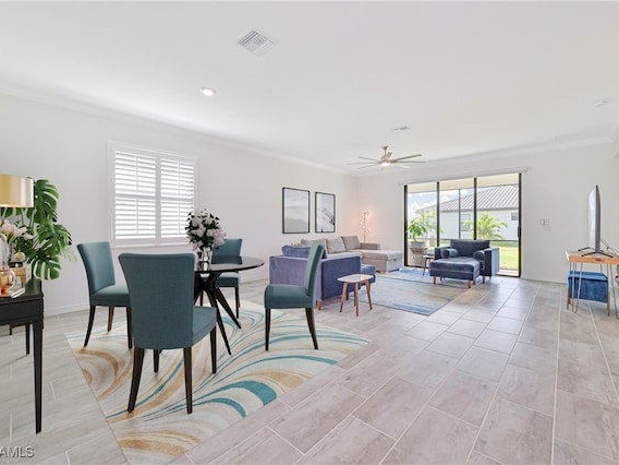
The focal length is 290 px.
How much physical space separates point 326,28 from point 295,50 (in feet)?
1.28

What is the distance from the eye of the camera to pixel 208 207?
17.3 feet

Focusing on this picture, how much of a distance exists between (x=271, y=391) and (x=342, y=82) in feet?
10.2

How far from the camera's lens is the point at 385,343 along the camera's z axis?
288 centimetres

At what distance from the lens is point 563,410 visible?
6.02ft

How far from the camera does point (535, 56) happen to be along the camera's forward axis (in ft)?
9.10

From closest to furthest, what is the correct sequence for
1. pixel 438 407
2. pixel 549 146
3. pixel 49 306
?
1. pixel 438 407
2. pixel 49 306
3. pixel 549 146

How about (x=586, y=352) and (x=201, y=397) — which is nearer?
(x=201, y=397)

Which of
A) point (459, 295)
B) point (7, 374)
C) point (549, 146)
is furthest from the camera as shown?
point (549, 146)

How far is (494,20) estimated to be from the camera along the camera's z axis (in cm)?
228

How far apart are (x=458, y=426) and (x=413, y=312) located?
2235 millimetres

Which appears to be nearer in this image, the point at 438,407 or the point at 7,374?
the point at 438,407

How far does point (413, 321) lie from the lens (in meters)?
3.53

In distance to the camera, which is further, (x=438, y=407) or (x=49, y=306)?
(x=49, y=306)

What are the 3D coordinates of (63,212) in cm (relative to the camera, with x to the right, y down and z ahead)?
(-321, -26, 379)

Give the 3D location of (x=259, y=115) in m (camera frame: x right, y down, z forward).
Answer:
(-0.72, -1.70, 4.22)

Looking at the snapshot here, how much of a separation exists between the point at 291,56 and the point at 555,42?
2325 mm

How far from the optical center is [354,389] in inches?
81.9

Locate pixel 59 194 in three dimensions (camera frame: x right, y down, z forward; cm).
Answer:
(-324, -49, 375)

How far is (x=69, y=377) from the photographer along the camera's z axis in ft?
7.38

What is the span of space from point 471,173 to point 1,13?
7.67 m

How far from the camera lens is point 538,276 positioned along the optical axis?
6.06 meters

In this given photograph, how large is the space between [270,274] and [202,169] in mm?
2256
